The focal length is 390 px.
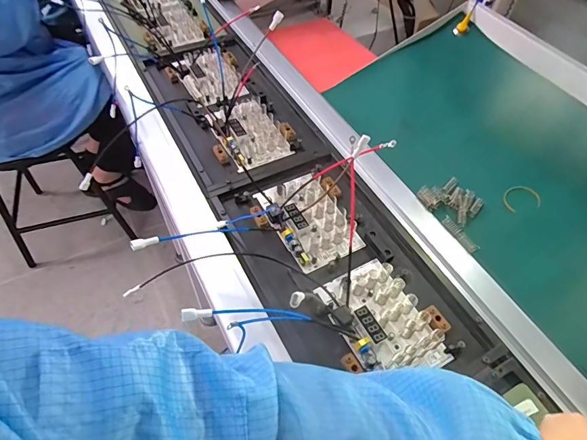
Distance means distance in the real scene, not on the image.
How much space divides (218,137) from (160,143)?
0.227 m

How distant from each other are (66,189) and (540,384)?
1552 mm

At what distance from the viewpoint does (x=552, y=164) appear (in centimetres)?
52.3

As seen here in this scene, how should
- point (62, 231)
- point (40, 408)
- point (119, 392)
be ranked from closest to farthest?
point (40, 408) → point (119, 392) → point (62, 231)

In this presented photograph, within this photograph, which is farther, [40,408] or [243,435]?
[243,435]

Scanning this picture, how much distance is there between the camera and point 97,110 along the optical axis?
954 millimetres

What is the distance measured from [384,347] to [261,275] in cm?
15.8

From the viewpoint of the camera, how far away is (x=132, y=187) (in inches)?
49.61

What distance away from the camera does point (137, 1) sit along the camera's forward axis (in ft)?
2.611

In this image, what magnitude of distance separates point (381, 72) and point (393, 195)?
246 millimetres

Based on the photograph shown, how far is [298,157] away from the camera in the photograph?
22.71 inches

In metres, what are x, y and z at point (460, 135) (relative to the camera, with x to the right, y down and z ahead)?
(0.246, -0.124, 0.580)

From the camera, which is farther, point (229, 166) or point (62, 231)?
point (62, 231)

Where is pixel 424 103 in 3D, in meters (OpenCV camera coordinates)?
(0.203, -0.181, 0.610)

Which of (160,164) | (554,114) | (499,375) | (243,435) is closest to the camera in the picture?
(243,435)

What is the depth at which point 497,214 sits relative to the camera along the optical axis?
19.81 inches

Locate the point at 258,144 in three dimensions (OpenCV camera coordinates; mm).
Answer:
(-51, -113, 587)

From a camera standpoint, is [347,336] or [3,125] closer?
[347,336]

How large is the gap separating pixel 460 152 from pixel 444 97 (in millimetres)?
101

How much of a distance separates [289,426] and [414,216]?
341mm

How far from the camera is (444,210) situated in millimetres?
512

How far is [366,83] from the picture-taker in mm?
648

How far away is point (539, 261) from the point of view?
47.2cm
